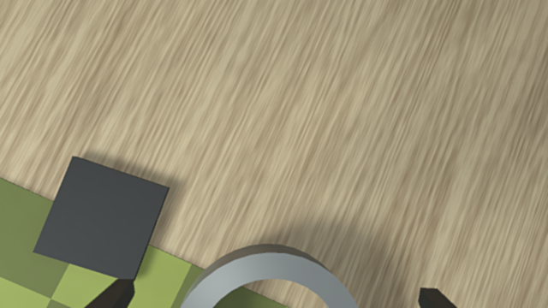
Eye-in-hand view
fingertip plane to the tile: 2.5 inches
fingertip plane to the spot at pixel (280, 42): 4.7 inches
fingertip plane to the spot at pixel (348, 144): 4.0 inches
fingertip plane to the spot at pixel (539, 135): 4.7 inches
